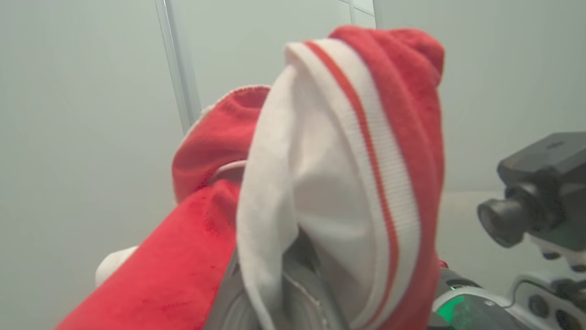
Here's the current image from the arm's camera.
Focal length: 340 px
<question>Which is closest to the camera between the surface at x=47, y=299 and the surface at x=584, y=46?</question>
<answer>The surface at x=47, y=299.</answer>
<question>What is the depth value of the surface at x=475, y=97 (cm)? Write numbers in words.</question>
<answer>One hundred five centimetres.</answer>
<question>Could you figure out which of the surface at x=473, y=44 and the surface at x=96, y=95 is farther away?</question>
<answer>The surface at x=473, y=44.</answer>
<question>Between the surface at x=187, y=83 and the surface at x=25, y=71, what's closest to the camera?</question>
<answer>The surface at x=25, y=71.</answer>
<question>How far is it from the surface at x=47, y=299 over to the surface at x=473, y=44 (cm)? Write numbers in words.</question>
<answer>One hundred twenty-three centimetres.</answer>
